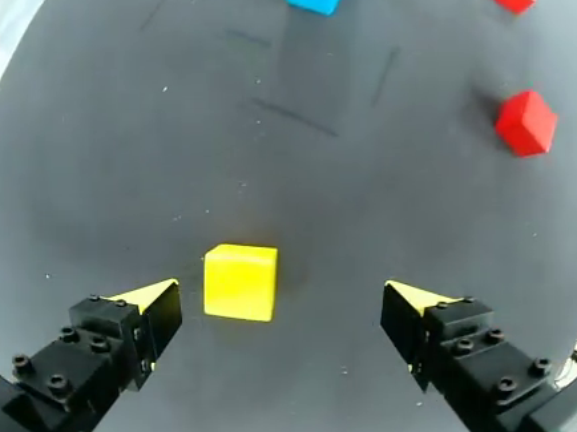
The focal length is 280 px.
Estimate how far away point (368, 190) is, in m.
0.145
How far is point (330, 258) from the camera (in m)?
0.144
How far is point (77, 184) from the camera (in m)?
0.153
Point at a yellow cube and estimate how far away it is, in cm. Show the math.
Pixel: (238, 270)
Opposite edges: (204, 279), (275, 285)
Size in the image = √((275 - 204)² + (285 - 279)²) = 71 px
True size ≈ 3.1 cm
Distance from the camera = focal length · true size / size in the image = 280 · 3.1 / 71 = 12.2 cm
